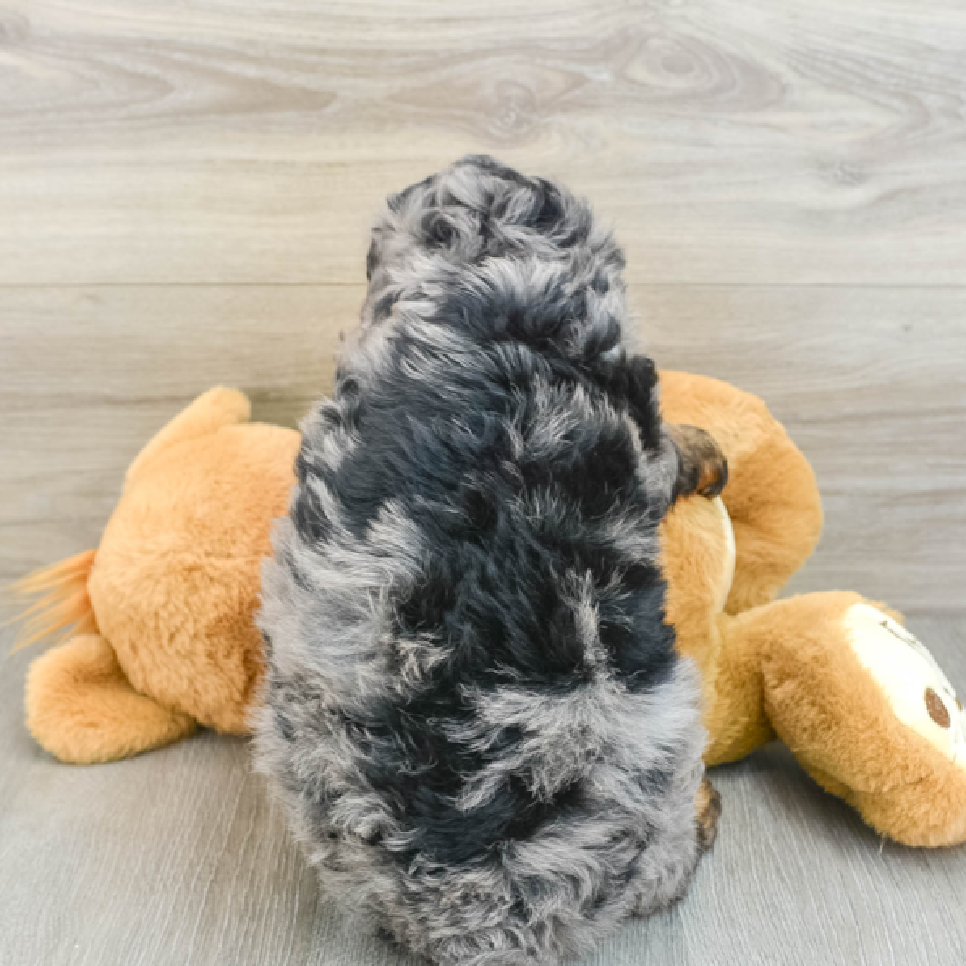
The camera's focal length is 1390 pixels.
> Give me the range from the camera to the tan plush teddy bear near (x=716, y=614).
55.8 cm
